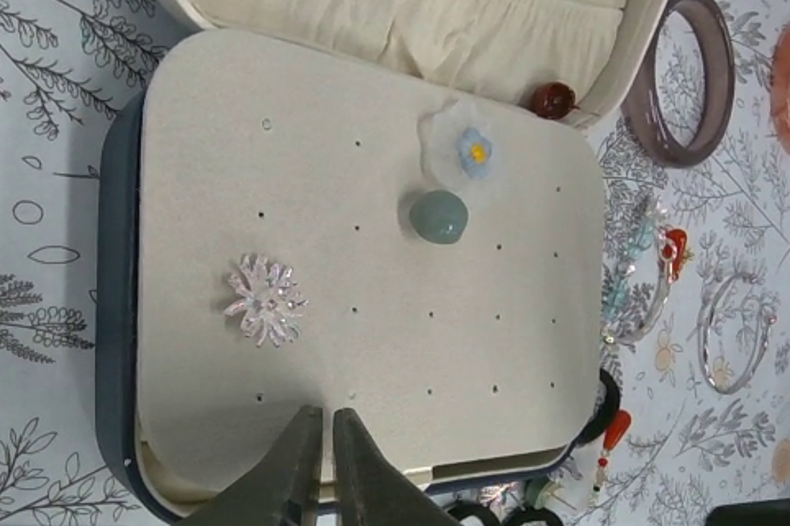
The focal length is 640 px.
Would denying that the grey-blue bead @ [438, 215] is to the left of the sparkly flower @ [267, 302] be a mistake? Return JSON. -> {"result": "no"}
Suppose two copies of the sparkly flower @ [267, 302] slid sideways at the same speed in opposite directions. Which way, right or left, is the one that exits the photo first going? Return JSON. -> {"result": "left"}
